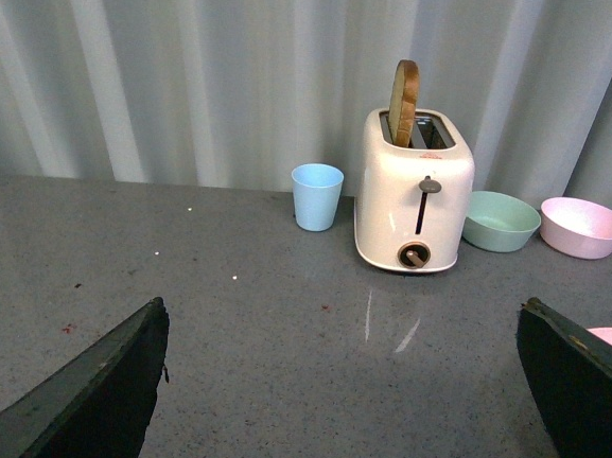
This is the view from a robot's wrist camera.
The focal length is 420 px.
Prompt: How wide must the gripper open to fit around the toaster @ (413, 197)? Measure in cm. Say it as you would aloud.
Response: thirteen centimetres

